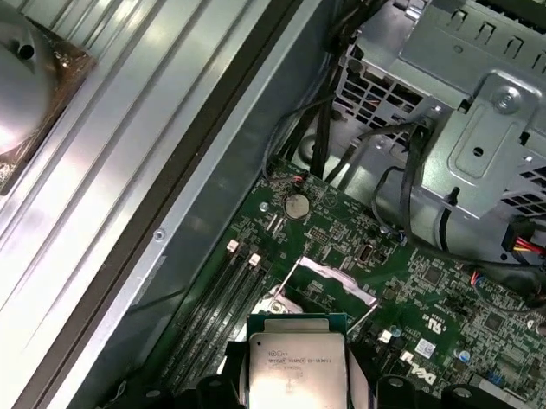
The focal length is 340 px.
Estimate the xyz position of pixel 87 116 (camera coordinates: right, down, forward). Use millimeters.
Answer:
(-180, -86, 330)

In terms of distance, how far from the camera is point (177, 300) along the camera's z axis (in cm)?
26.8

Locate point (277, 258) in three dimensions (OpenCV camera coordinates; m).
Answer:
(0.004, 0.045, 0.282)

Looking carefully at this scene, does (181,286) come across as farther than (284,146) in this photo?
No

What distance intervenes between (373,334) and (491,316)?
9.9 cm

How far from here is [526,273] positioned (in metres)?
0.285

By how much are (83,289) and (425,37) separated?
0.343 meters

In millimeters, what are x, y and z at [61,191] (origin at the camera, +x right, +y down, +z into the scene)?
(-203, -12, 324)

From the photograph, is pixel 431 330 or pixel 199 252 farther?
pixel 431 330

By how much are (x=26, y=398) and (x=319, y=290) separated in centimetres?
19.9

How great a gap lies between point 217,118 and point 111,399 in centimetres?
23.3

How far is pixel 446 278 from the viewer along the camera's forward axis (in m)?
0.274

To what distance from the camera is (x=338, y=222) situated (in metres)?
0.283

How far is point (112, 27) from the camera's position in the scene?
338 mm

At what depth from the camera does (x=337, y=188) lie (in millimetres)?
302

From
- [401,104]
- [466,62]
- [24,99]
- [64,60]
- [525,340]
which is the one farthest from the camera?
[64,60]

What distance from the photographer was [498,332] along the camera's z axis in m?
0.268

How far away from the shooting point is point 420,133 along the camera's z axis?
0.226m

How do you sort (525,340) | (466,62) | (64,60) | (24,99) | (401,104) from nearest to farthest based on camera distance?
(466,62) → (401,104) → (525,340) → (24,99) → (64,60)

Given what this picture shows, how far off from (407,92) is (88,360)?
22.7 cm

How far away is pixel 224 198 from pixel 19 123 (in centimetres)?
22.1

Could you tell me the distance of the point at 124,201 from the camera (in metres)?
0.322

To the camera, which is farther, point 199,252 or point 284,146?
point 284,146
